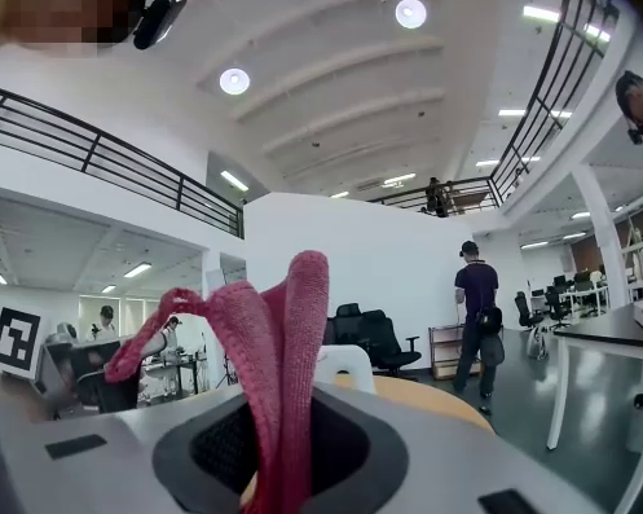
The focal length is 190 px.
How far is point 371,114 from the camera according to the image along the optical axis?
16.890ft

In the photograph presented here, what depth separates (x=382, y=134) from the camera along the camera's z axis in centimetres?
581.0

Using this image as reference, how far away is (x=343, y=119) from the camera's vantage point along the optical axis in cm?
511.2

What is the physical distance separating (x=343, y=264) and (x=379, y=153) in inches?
205.19

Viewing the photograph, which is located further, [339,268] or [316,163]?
[316,163]

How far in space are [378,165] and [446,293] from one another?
571.9 cm

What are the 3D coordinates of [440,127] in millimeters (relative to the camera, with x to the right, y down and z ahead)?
(3889, -4143, 5496)

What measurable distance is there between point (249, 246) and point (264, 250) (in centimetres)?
42.3

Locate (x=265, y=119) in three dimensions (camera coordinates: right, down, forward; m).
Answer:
(-1.408, -3.912, 4.877)

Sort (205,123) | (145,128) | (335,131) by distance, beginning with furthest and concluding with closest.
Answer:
(335,131) → (205,123) → (145,128)

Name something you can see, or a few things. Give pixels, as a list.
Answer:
- pink cloth [271,370]
- kettle handle [344,365]

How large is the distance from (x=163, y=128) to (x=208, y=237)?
241.1cm

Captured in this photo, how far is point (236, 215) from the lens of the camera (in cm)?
437.0

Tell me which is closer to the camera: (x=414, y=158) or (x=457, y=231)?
(x=457, y=231)

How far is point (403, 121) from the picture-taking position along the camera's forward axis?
5.365 meters

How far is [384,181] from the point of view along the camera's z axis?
786.8cm

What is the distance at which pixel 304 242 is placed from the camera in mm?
3643

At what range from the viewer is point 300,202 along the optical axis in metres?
3.920
